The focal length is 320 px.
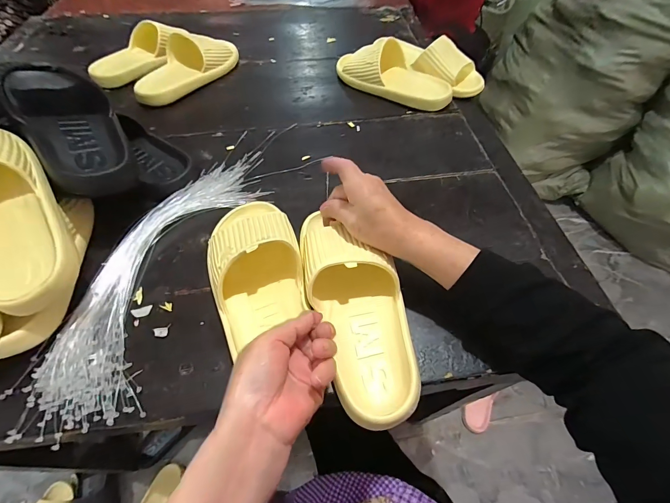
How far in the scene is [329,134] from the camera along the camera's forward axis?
0.552 metres

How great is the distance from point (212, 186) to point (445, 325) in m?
0.362

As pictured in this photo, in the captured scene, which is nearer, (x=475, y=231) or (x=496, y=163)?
(x=475, y=231)

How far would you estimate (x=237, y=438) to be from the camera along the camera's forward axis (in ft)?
0.687

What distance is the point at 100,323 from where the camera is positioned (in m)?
0.337

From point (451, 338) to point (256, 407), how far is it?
0.216 meters

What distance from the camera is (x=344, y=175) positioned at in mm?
337

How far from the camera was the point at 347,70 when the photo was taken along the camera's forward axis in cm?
64.3

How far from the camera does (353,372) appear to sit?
302 mm

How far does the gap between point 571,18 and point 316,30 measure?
116.6cm

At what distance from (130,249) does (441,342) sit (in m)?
0.377

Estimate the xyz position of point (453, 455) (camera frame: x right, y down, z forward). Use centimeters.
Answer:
(39.1, 67.3, 104.3)

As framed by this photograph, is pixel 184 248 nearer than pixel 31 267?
No

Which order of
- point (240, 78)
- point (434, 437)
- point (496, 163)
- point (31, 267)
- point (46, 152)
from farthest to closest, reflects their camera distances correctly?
1. point (434, 437)
2. point (240, 78)
3. point (496, 163)
4. point (46, 152)
5. point (31, 267)

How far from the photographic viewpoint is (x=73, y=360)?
0.313m

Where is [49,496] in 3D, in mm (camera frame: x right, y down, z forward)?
(-877, 752, 983)

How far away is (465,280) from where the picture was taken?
1.056ft

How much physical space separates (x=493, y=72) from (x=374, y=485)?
1.913 meters

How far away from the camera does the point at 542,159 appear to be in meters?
1.528

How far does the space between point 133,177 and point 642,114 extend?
72.06 inches

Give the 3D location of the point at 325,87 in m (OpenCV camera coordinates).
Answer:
(-0.019, -0.338, 0.666)

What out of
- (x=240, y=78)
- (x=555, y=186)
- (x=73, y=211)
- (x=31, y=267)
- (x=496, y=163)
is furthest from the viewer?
(x=555, y=186)

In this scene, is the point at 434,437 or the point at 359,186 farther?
the point at 434,437
